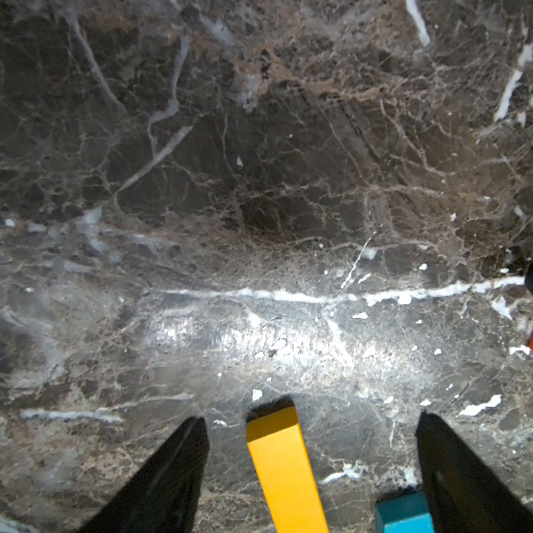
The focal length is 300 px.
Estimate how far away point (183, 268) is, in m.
0.150
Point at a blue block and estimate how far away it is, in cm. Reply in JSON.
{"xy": [402, 513], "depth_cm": 19.4}
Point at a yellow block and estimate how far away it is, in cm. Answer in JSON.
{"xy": [275, 437], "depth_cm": 16.1}
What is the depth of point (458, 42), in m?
0.151
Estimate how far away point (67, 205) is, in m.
0.136
